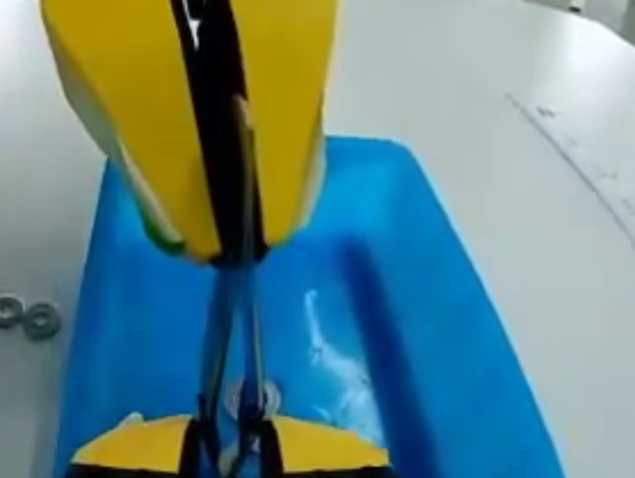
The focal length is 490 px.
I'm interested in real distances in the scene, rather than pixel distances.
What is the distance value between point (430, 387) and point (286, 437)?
0.079m

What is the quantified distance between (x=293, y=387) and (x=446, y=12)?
0.587 m

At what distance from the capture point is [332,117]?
1.036 feet

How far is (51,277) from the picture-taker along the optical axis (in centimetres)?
18.0

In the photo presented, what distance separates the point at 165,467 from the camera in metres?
0.082

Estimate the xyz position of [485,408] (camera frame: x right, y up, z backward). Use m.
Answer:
(0.051, -0.050, -0.132)

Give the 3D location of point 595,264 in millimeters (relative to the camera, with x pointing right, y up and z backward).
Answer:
(167, -18, -255)

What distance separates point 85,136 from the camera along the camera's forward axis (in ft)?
0.834

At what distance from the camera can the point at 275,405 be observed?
15.7 cm

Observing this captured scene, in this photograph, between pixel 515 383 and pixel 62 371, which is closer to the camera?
pixel 515 383

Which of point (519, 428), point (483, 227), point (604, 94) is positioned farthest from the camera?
point (604, 94)

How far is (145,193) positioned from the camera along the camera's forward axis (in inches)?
2.54

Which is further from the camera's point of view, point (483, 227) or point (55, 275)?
point (483, 227)

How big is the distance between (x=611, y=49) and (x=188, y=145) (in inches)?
36.04

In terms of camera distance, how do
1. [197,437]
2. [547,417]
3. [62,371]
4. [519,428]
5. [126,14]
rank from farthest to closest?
[547,417], [62,371], [519,428], [197,437], [126,14]

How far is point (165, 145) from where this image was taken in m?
0.065

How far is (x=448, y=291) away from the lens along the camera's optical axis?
16.1 centimetres

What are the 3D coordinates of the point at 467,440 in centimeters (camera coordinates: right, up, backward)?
(4.9, -6.3, -13.7)

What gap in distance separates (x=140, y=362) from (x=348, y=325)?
8.1cm

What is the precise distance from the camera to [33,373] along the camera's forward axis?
0.147 metres

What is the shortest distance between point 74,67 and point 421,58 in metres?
0.422

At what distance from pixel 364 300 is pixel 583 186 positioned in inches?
8.76

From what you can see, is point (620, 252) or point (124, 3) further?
point (620, 252)
